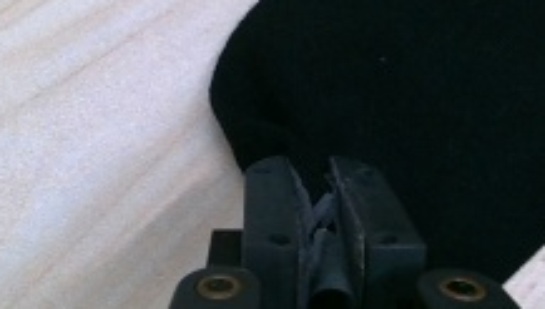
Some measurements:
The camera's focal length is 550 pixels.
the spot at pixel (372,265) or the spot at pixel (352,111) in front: spot at pixel (372,265)
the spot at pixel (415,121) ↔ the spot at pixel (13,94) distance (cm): 8.4
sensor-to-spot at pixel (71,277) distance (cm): 10.7
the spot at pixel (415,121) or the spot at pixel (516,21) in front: spot at pixel (415,121)
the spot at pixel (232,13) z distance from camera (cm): 12.7
